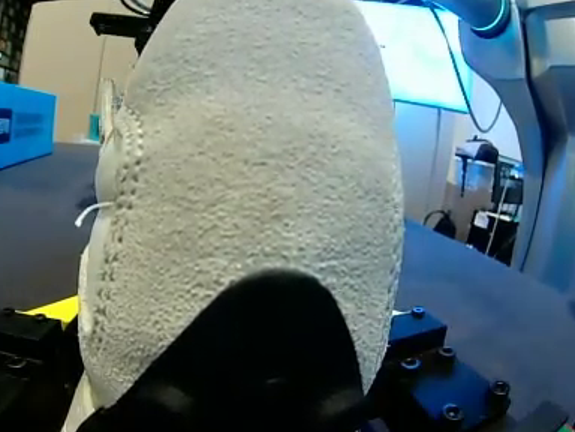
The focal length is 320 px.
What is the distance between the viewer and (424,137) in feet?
7.850

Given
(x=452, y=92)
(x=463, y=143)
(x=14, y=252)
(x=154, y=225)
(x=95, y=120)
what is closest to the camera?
(x=154, y=225)

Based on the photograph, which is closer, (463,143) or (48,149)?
(48,149)

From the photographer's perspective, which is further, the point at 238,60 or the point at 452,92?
the point at 452,92

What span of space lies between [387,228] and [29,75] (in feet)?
9.406

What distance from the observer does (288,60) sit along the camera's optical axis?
0.219ft

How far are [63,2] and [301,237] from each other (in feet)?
9.617

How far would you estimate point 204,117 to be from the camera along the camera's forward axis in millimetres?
62

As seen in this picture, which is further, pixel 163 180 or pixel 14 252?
pixel 14 252

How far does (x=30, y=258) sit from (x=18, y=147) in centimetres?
40.5

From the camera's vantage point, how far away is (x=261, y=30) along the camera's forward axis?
0.213 ft

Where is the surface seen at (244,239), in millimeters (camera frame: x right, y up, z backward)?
(-8, -5, -61)

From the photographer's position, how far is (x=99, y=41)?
1.835m

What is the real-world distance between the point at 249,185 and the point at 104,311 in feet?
0.137

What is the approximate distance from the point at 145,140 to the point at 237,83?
0.024 meters

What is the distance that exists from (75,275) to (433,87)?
1.981 m

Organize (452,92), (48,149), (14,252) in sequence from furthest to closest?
(452,92) → (48,149) → (14,252)

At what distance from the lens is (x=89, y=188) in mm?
352

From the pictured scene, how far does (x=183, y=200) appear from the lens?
6.0 cm

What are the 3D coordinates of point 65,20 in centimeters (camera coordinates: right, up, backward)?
(-171.1, 155.4, -169.7)

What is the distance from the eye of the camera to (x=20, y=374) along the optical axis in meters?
0.051

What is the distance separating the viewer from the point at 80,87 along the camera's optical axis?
6.212 ft

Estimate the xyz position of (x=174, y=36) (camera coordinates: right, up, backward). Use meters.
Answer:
(-0.025, 0.043, -0.063)
